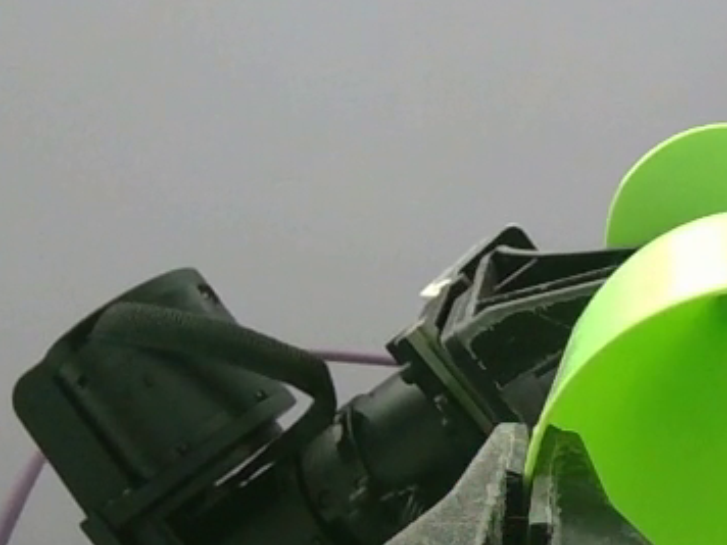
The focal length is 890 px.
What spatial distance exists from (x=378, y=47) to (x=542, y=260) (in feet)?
1.374

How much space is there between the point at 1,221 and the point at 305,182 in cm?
19.0

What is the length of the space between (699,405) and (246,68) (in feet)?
1.761

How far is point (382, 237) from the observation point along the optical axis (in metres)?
0.657

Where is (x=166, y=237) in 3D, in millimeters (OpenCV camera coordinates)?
(-127, -22, 642)

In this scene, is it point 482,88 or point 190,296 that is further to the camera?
point 482,88

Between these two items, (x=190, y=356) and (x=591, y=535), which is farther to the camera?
(x=190, y=356)

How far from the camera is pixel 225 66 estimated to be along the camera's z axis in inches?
25.85

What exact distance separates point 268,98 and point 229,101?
0.084 feet

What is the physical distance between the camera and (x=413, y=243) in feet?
2.159

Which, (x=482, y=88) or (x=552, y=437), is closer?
(x=552, y=437)

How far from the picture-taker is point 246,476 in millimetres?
301

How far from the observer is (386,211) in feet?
2.162

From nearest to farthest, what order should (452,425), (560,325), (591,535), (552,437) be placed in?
(591,535) → (552,437) → (560,325) → (452,425)

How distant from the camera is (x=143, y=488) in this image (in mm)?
296

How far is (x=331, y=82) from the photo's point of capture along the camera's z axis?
663 millimetres

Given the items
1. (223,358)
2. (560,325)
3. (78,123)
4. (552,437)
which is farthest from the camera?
(78,123)

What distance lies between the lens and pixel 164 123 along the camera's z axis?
648 millimetres

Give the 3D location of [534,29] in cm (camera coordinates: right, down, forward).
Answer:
(13.0, -18.5, 68.1)

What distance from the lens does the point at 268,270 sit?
646 millimetres

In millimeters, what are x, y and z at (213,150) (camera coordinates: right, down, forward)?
(-97, -82, 650)

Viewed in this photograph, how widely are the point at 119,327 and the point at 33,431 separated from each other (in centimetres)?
4.7

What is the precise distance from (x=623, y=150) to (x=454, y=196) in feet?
0.464
